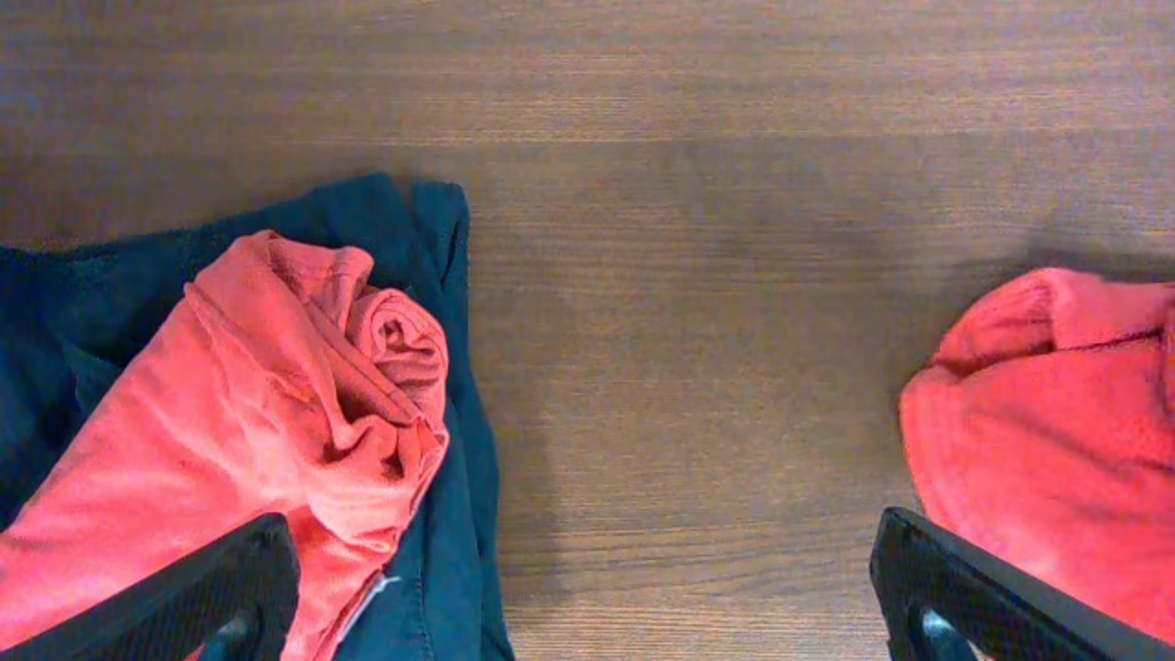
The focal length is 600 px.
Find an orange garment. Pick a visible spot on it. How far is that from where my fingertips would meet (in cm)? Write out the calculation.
Where the fingertips would meet: pixel (583, 542), depth: about 9.5 cm
Orange garment: pixel (270, 412), depth: about 25.2 cm
Ahead = object depth - fingertip depth = 25.2 - 9.5 = 15.7 cm
Right of the fingertips: about -13.5 cm
Down from the fingertips: about 0.1 cm
Total distance = sqrt(ahead^2 + right^2 + down^2) = sqrt(15.7^2 + (-13.5)^2 + 0.1^2) = 20.7 cm
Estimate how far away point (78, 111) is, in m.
0.414
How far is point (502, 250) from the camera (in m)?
0.374
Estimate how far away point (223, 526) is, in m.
0.278
